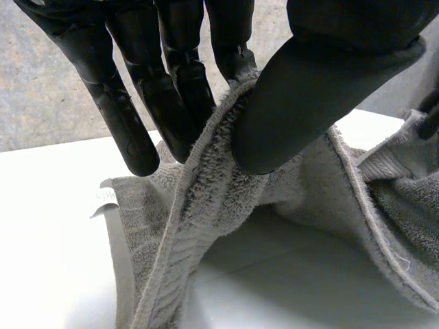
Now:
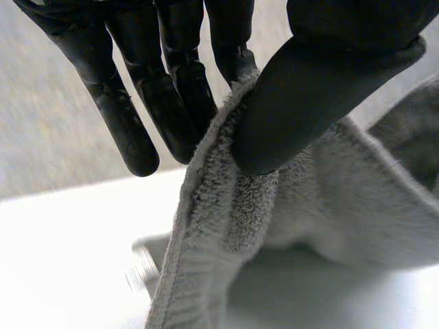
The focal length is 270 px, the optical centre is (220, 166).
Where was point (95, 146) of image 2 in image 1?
[59, 101]
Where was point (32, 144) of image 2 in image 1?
out of view
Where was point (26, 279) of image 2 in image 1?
out of view
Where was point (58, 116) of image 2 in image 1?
[14, 64]
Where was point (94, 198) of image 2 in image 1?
[58, 156]
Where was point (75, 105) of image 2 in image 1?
[33, 53]
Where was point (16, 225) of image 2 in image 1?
out of view
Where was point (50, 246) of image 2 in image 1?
[4, 200]
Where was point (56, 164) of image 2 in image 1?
[15, 120]
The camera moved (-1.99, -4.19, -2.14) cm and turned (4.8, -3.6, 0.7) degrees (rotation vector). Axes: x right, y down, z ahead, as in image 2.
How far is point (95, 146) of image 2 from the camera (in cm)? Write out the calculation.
Same point in image 1: (59, 101)
Lens distortion: small
Corrected for the turn = (59, 101) rotated by (-4.8, 3.6, -0.7) degrees = (83, 128)
Shift in y = 128 - 146 = -18 px
Pixels from centre = 128 - 166 = -38 px
Depth = (focal length × move down - pixels from centre × move ahead) / shift = (270 × (-4.19) - (-38) × (-2.14)) / (-18) = (-1131.3 - 81.32) / (-18) = -1212.62 / (-18) = 67.4 cm
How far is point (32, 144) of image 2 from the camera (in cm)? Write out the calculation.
Same point in image 1: out of view, so can't triangulate
Estimated depth ≈ 61.5 cm
